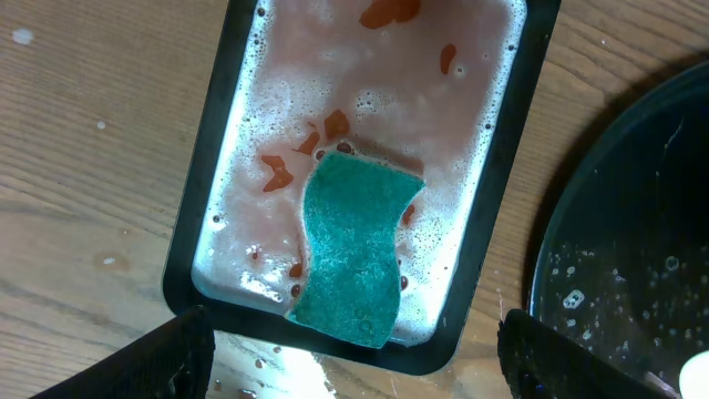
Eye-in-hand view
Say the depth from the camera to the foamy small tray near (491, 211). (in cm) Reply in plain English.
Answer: The camera is 24.2 cm from the foamy small tray.
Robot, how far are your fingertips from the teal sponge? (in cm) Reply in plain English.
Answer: That's about 13.4 cm.
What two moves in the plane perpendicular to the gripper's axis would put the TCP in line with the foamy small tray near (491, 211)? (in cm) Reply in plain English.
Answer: The in-plane displacement from the gripper axis to the foamy small tray near (491, 211) amounts to 9.0 cm right and 4.1 cm down.
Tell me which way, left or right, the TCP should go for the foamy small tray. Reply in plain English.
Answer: My answer: right.
